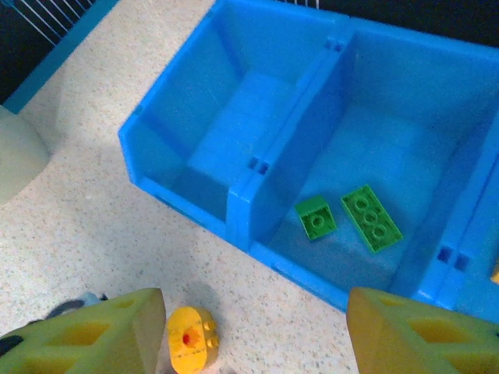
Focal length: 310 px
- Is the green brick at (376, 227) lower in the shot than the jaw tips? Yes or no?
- no
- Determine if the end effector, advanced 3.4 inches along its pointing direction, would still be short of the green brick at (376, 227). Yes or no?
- yes
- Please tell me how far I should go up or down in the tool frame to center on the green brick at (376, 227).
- 3.7 inches down
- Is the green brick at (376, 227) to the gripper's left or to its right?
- right
